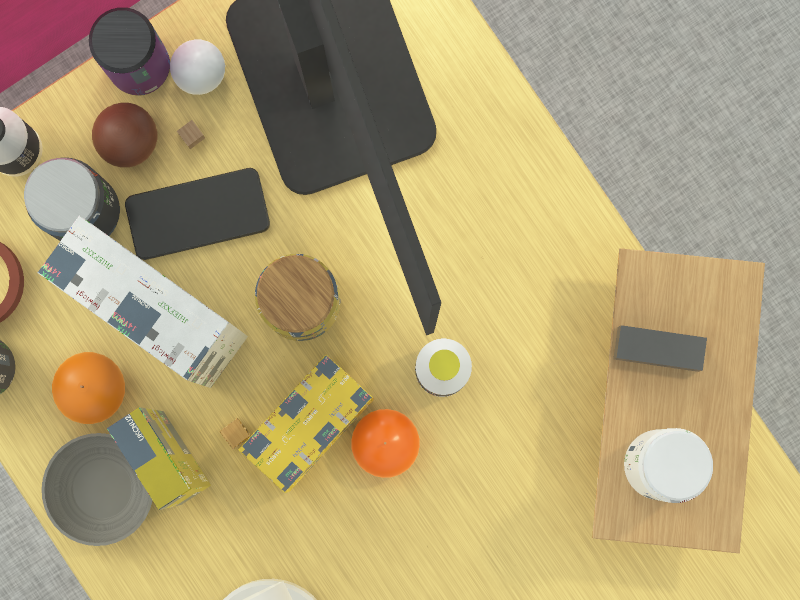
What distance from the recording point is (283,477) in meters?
1.829

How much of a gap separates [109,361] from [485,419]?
1.275ft

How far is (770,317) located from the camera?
270.3 cm

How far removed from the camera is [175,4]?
1945 mm

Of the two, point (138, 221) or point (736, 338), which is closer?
point (736, 338)

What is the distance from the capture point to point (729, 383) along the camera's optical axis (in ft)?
5.898

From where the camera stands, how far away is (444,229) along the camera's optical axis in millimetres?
1925

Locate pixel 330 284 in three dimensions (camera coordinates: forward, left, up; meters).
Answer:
(1.818, 0.068, 0.015)

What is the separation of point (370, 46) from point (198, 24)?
183 mm

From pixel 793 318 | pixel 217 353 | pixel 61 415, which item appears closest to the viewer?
pixel 217 353

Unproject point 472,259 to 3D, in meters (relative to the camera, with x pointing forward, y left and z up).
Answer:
(1.923, -0.075, 0.042)

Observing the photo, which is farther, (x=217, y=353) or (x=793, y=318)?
(x=793, y=318)

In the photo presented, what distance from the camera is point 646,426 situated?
179.5cm

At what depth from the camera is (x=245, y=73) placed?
1.929 metres

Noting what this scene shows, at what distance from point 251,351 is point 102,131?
0.890 ft

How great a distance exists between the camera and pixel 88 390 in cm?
184.5

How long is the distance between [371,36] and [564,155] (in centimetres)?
23.7
